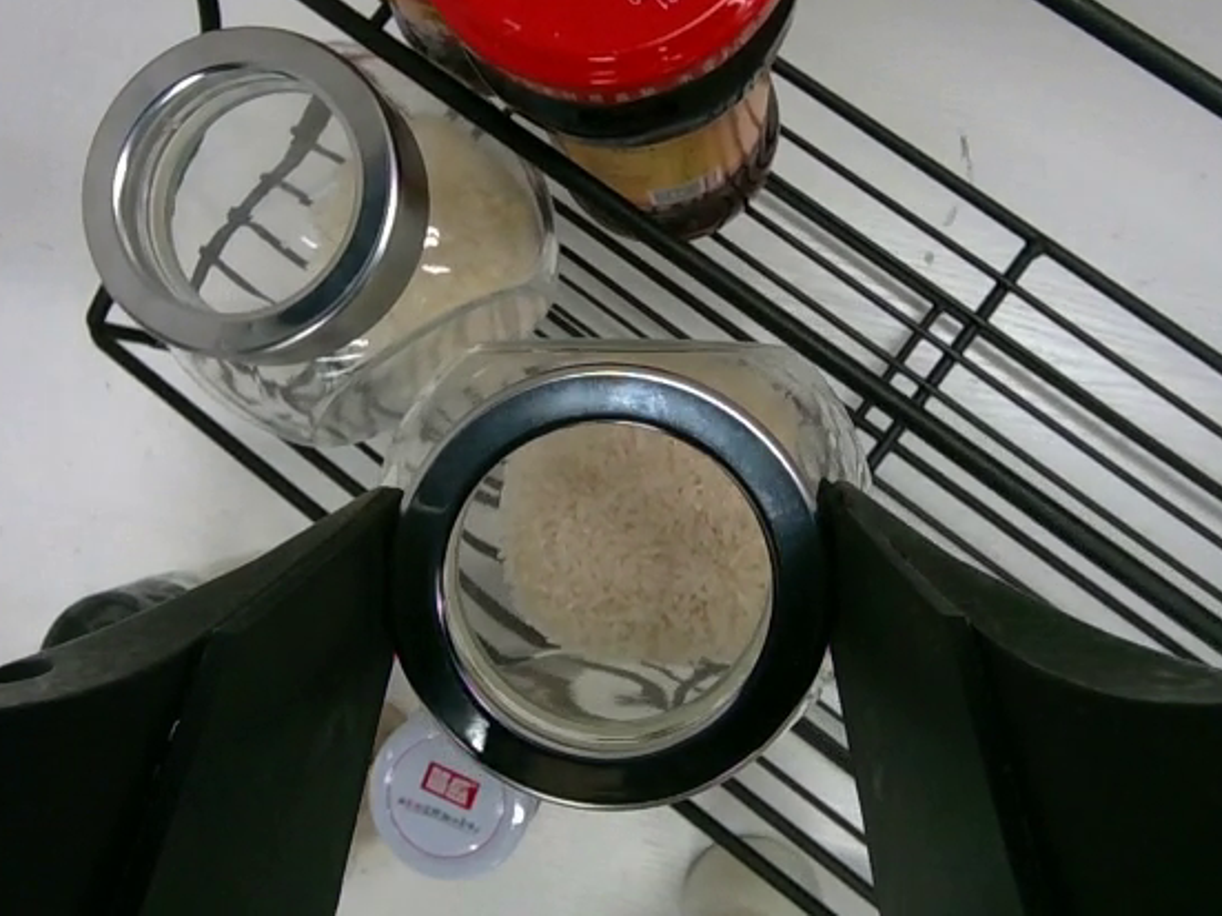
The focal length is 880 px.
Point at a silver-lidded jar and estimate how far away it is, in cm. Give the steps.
Pixel: (608, 584)
Edges: (393, 574), (828, 574)
Size in the image = 828 - 393 = 435 px
Real size ≈ 6.5 cm
Depth = focal length × real size / size in the image = 880 × 6.5 / 435 = 13.1 cm
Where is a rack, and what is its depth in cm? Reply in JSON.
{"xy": [1185, 537], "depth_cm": 38.1}
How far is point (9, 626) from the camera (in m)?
0.442
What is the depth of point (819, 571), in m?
0.129
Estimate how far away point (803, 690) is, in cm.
12.8
